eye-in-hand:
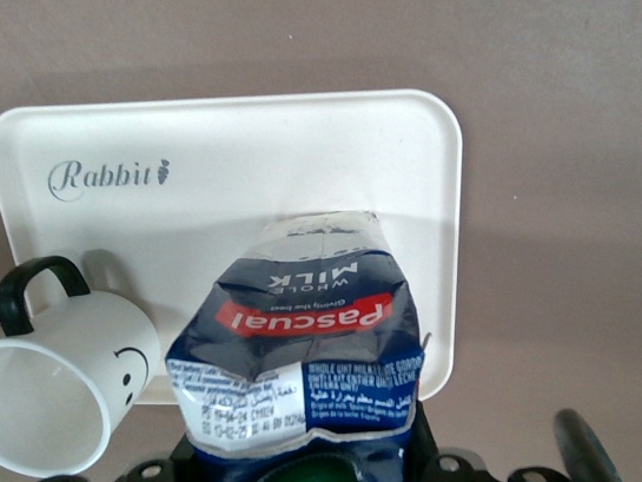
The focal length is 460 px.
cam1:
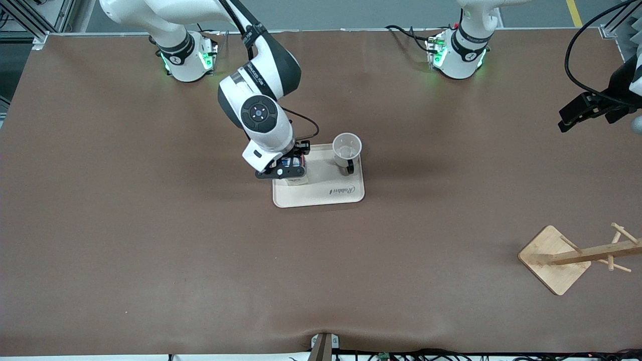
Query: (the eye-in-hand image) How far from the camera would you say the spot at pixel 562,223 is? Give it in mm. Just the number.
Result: 298
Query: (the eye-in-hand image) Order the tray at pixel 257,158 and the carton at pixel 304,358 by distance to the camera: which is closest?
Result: carton
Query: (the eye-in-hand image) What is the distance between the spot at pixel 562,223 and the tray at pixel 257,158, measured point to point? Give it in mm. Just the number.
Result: 207
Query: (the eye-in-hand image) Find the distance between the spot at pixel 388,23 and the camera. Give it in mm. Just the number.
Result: 273
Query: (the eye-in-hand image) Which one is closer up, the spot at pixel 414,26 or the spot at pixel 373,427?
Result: spot at pixel 373,427
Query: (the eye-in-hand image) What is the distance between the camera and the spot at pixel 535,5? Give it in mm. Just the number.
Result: 262
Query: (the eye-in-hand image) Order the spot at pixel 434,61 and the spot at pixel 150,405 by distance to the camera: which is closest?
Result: spot at pixel 434,61
